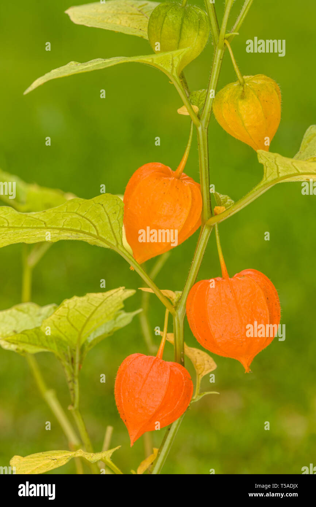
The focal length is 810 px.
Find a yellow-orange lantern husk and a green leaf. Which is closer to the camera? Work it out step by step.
Yellow-orange lantern husk: pixel (234, 314), depth: about 42.7 cm
Green leaf: pixel (102, 63), depth: about 38.3 cm
Comparison: 38.3 < 42.7
Closer: green leaf
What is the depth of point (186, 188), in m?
0.431
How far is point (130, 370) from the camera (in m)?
0.437
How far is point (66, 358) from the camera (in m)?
0.533
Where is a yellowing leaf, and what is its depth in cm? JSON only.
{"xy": [58, 460], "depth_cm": 44.2}
